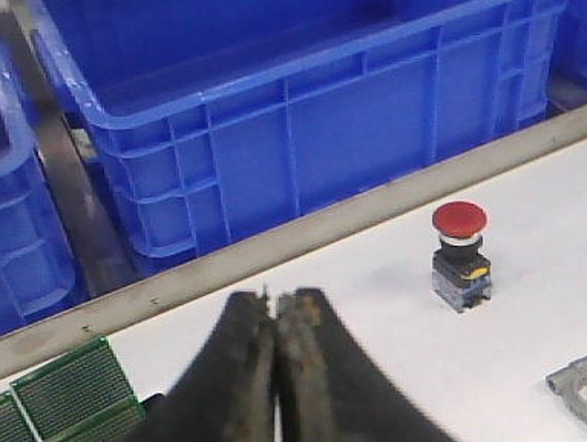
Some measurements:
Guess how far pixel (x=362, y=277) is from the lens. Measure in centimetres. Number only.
60.9
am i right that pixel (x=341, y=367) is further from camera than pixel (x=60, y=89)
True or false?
False
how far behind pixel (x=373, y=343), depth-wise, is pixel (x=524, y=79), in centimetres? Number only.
10.6
